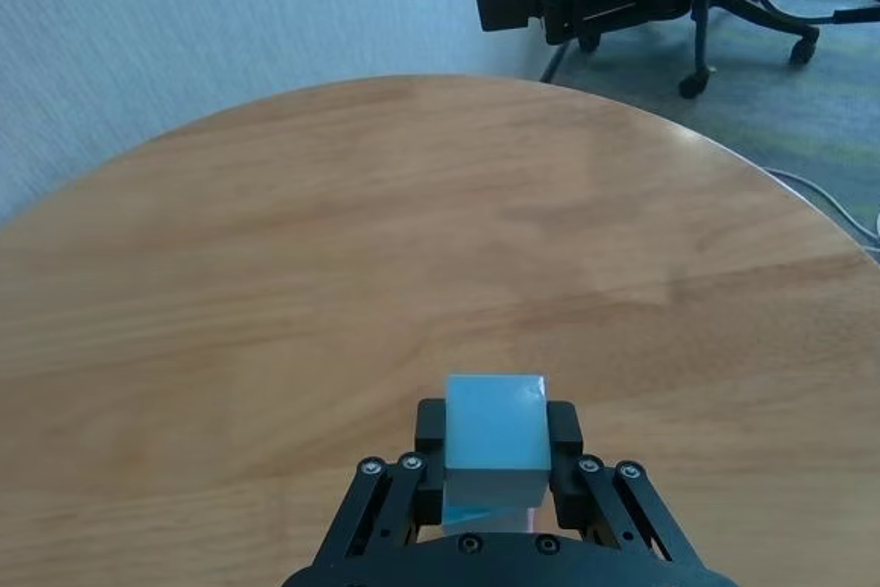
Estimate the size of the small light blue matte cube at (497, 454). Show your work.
Physical span ≈ 3.9 cm
Edges: (497, 375), (497, 507)
Span in pixels = 507 - 375 = 132 px
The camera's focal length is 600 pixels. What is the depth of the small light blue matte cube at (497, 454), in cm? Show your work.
Depth = focal length * physical span / span in pixels = 600 * 3.9 / 132 = 17.7 cm
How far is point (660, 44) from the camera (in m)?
1.75
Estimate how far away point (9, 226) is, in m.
0.40
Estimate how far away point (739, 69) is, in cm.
164.1
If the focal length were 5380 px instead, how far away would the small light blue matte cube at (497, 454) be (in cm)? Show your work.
Depth = focal length * physical span / span in pixels = 5380 * 3.9 / 132 = 159.0 cm
